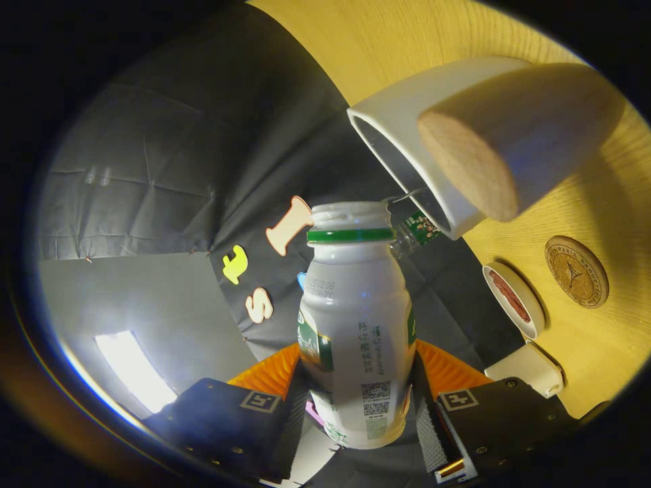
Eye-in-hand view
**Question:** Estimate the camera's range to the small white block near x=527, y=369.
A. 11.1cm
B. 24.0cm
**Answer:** B

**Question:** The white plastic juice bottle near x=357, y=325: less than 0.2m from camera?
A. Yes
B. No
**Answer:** A

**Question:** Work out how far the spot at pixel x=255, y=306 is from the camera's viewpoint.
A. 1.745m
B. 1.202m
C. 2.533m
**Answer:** B

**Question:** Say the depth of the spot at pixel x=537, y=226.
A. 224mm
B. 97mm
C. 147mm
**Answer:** C

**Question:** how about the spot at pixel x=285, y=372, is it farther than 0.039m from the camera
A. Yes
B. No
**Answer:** A

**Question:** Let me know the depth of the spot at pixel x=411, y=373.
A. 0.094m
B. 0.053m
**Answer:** A

